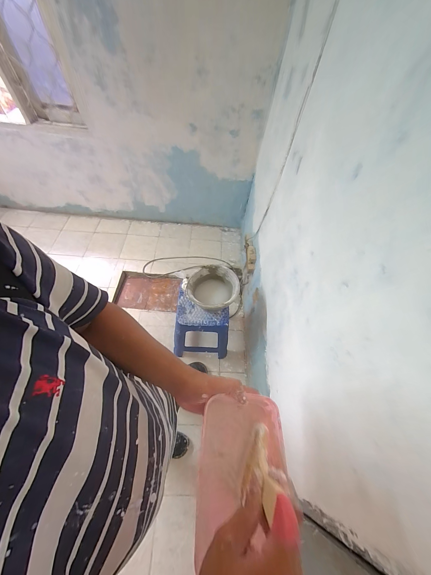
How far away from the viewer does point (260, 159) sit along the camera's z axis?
5.204 feet

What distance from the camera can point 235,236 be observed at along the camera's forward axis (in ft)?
7.054

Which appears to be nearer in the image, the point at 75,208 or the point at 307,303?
the point at 307,303

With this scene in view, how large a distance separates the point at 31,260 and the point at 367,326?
532 mm

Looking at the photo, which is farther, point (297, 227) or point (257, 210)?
point (257, 210)

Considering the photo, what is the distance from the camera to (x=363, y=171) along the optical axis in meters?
0.457

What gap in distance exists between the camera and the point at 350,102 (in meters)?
0.554

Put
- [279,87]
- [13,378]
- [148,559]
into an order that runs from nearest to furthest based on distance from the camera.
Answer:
[13,378] < [148,559] < [279,87]

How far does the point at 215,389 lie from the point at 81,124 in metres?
1.882

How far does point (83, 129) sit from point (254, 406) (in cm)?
192.7

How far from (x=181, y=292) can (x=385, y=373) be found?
3.100 feet

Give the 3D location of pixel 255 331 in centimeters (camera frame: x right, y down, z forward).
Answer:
(26.0, 28.8, 137.8)

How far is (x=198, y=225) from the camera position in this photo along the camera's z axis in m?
2.142

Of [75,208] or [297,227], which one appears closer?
[297,227]

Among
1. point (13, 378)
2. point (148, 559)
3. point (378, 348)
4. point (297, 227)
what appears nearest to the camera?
point (13, 378)

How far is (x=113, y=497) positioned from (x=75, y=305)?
0.224 m

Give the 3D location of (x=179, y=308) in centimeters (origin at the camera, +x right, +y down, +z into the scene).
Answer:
(-19.2, 11.3, 113.2)

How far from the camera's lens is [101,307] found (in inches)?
12.79

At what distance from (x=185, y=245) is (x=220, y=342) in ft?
3.561

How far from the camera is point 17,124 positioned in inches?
52.96

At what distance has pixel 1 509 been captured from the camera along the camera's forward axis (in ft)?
0.461

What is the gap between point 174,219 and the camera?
6.908 ft

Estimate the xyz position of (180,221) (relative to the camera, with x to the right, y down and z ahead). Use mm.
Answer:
(-347, -660, 2120)
